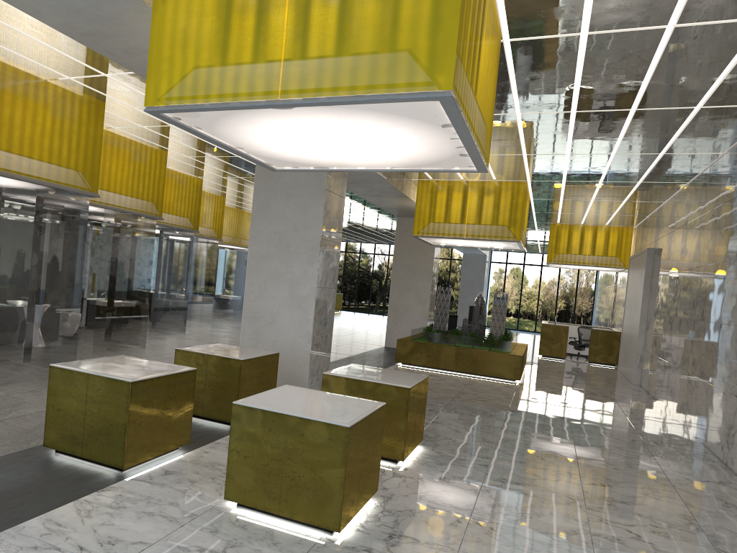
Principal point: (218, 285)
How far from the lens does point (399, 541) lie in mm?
6141

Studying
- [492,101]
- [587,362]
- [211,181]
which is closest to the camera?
[492,101]

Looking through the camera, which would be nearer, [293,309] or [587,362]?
[293,309]

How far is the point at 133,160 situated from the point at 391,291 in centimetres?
1322

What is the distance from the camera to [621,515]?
750cm

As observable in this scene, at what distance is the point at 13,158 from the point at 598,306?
40.8 meters

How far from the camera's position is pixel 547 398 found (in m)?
15.9

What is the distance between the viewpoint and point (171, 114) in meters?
6.55

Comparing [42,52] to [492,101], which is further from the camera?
[42,52]

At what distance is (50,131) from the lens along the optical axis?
11.9m

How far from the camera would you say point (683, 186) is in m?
16.4

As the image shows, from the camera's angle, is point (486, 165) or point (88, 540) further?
point (486, 165)

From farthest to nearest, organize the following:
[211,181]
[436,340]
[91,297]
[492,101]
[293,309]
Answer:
1. [211,181]
2. [91,297]
3. [436,340]
4. [293,309]
5. [492,101]

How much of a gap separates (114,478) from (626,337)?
2327 cm

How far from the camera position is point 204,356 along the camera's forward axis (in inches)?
400

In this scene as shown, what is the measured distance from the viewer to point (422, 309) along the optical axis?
2478 centimetres

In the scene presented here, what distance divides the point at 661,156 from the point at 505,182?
471 centimetres

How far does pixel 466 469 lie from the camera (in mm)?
8884

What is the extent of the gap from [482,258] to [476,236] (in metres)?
28.4

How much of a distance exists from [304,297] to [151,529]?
24.3ft

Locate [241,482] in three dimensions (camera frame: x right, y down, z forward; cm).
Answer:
(23, 208, 649)

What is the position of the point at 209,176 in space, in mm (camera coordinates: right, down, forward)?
(-329, -3993, 22347)

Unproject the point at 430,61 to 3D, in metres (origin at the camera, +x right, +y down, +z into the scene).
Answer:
(1.75, -1.86, 5.09)
